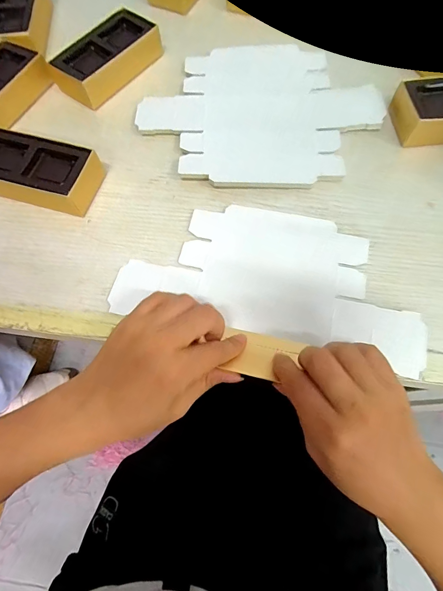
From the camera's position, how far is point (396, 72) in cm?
35.1

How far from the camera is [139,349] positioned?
0.680 ft

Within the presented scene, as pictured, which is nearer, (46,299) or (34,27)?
(46,299)

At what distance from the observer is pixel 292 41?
0.377 meters

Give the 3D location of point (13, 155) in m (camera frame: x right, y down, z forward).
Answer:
(-0.188, -0.126, 0.295)

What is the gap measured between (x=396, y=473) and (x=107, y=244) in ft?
0.910

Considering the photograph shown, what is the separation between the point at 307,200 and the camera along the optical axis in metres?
0.306

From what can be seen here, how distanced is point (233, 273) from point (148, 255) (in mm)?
78

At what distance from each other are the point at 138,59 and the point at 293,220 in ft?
0.831

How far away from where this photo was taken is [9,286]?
283 mm

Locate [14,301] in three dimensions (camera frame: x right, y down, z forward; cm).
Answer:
(-17.6, 0.5, 27.8)

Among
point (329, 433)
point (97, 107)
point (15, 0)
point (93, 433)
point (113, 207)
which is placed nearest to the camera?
point (329, 433)

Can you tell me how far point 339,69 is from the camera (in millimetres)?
358

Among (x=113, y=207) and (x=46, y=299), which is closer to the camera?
(x=46, y=299)

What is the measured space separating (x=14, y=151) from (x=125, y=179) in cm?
9.8

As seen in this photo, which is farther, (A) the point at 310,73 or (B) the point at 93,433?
(A) the point at 310,73

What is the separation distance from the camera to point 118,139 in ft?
1.118

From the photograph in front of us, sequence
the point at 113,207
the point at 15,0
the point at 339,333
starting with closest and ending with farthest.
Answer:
1. the point at 339,333
2. the point at 113,207
3. the point at 15,0

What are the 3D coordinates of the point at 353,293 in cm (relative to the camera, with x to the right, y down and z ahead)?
(10.9, -0.2, 27.1)

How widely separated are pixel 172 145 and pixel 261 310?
0.639 ft

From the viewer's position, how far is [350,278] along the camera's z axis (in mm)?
275

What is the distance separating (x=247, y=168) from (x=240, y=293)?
127 millimetres

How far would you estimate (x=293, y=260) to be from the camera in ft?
0.929
